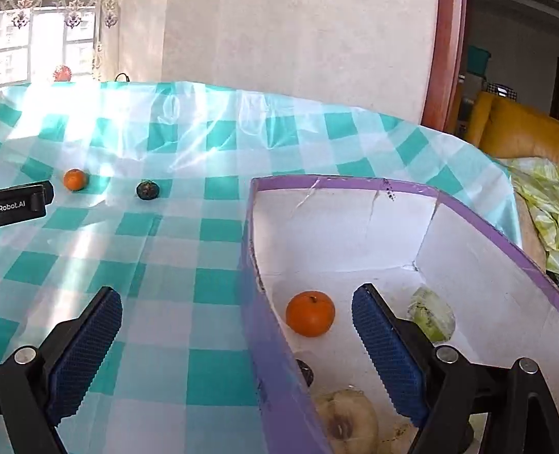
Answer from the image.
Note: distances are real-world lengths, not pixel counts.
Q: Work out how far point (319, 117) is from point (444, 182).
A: approximately 0.266 m
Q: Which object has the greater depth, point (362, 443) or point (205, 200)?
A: point (205, 200)
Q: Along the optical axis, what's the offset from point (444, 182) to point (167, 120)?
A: approximately 0.116 m
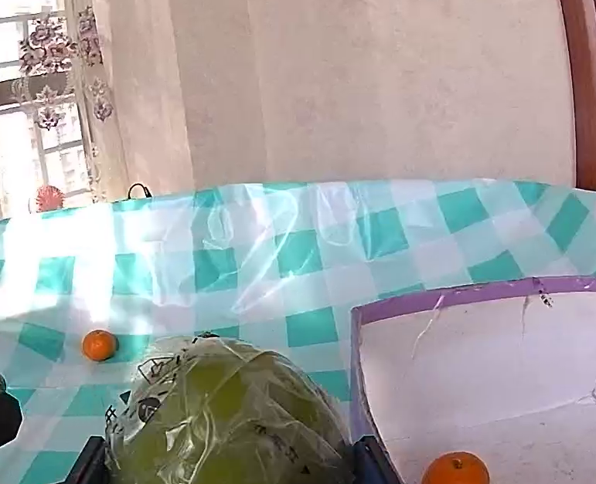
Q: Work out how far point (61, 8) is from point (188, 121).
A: approximately 0.629 m
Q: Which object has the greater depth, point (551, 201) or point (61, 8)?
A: point (61, 8)
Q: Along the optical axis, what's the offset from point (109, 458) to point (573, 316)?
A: approximately 0.251 m
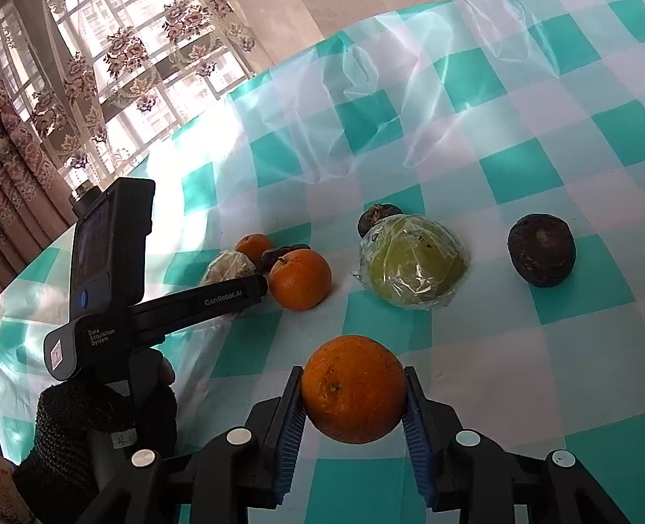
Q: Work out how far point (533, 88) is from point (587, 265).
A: approximately 0.188 m
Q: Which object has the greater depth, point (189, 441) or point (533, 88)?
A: point (533, 88)
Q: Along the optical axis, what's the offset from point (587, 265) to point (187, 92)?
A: approximately 0.953 m
